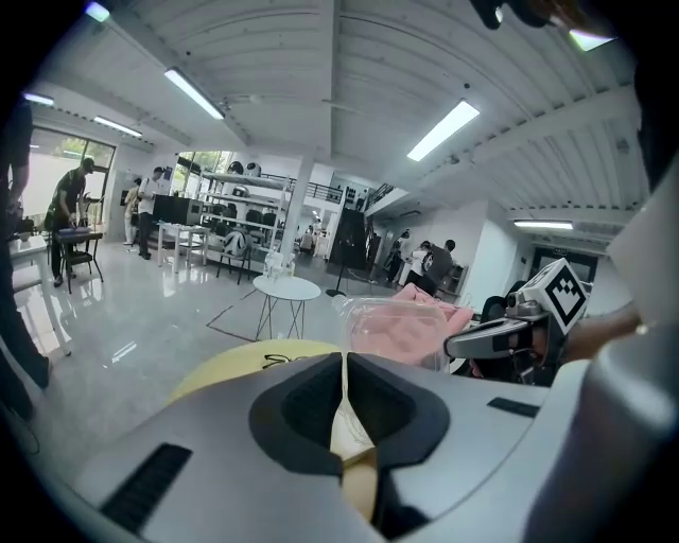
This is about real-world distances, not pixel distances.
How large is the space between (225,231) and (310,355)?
3.194m

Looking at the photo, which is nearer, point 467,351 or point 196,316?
point 467,351

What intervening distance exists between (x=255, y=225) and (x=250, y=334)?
2030 mm

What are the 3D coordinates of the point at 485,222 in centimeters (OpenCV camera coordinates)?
(278.5, -97.9, 240.4)

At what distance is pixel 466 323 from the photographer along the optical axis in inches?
36.16

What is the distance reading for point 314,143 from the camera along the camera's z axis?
264.3cm

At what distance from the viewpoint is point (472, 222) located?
8.799ft

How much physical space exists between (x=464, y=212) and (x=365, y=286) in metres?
2.813

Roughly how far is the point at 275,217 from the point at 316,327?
2068 millimetres

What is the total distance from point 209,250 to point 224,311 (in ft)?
7.713

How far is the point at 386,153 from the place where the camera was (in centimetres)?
245.5

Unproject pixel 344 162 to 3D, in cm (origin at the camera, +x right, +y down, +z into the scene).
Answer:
(6.5, -227.3, 292.9)

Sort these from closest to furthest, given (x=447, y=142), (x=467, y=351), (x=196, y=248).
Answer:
1. (x=467, y=351)
2. (x=447, y=142)
3. (x=196, y=248)

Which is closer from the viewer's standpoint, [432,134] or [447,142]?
[432,134]

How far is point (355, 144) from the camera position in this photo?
96.08 inches

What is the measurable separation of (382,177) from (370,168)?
316 mm

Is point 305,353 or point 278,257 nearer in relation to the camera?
point 305,353

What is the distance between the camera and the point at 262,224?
274.0 centimetres

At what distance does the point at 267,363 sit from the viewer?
14.59 inches

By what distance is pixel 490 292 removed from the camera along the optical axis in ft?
8.633

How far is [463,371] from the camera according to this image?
2.139ft

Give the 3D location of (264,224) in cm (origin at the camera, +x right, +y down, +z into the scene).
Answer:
(-143.1, -91.0, 277.3)

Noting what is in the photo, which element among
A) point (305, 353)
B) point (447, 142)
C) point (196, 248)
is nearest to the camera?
point (305, 353)
